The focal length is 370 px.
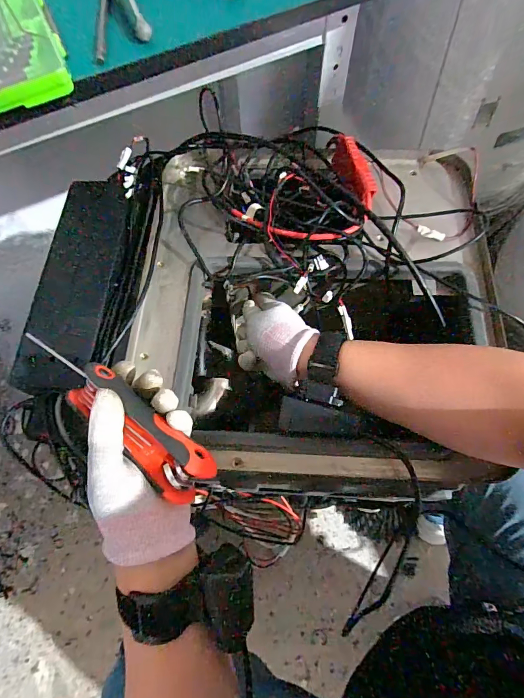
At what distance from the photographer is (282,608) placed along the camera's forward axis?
31.36 inches

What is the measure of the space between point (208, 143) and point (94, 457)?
1.204 ft

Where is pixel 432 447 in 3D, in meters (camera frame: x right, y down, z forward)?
(0.144, 0.083, 0.314)

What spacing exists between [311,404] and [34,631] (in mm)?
894

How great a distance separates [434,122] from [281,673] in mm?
1107

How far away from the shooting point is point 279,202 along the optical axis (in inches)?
16.44

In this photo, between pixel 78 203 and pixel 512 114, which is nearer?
pixel 78 203

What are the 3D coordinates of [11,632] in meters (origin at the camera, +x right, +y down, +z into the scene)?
(-0.535, 0.606, 0.796)

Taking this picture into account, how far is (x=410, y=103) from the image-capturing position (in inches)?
27.05

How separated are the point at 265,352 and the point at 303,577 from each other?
670 mm

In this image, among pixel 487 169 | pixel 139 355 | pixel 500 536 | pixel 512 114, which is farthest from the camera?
pixel 487 169

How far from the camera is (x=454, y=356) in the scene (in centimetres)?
29.2

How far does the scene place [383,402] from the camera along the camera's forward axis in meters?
0.319

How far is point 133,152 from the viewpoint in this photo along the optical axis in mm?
476

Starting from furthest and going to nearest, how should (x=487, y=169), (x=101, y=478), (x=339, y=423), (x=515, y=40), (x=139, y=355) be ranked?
(x=487, y=169) > (x=515, y=40) > (x=139, y=355) > (x=339, y=423) > (x=101, y=478)

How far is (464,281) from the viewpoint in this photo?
38.1 centimetres

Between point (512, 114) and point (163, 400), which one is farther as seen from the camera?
point (512, 114)

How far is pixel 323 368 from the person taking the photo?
1.097 feet

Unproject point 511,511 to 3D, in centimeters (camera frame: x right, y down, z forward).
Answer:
(27.2, 17.7, 40.5)

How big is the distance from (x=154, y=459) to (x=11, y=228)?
3.632 feet

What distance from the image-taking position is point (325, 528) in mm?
848

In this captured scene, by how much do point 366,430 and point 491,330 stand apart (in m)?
0.166

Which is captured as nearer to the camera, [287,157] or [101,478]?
[101,478]
